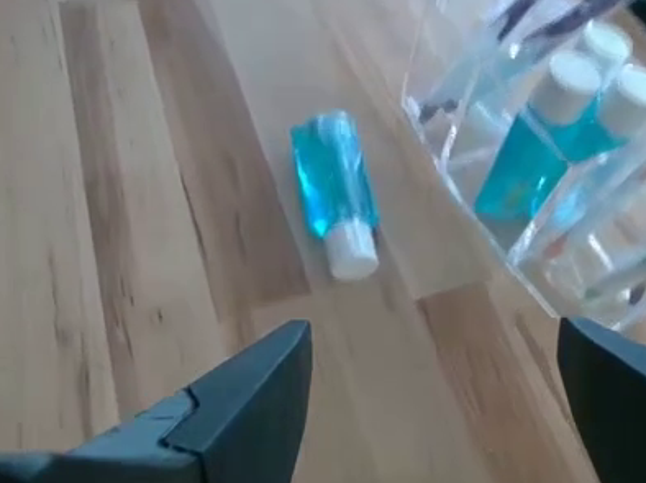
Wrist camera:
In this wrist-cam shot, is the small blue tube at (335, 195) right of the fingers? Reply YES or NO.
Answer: NO.
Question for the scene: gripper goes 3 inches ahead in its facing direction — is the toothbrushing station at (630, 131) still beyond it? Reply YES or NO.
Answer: YES.
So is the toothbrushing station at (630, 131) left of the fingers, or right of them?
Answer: Right.
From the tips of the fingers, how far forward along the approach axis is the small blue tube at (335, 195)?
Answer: 0.150 metres.
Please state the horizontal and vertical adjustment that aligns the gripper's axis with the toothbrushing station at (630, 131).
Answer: 0.084 metres to the right, 0.024 metres up.
